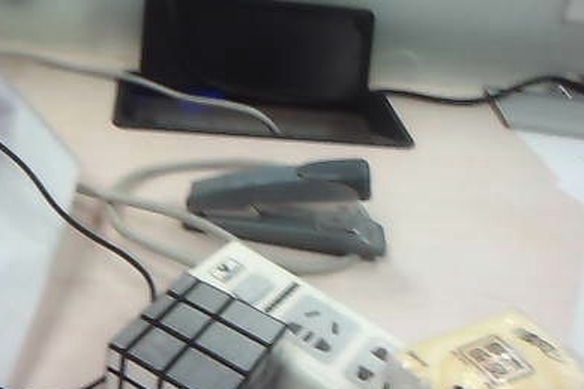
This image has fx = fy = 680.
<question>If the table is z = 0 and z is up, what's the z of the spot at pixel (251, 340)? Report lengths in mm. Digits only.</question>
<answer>59</answer>
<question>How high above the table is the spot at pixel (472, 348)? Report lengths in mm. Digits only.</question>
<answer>67</answer>
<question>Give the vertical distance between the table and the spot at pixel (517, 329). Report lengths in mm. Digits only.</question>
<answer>67</answer>
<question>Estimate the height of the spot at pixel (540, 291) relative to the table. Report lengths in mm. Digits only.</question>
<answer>0</answer>
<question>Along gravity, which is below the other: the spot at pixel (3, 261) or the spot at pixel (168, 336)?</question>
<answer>spot at pixel (3, 261)</answer>
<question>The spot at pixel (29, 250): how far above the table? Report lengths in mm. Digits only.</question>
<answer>30</answer>
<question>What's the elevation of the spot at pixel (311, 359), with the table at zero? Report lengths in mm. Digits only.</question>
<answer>37</answer>
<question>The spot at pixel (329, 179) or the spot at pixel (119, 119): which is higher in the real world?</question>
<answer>spot at pixel (329, 179)</answer>
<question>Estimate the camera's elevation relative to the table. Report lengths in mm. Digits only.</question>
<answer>280</answer>
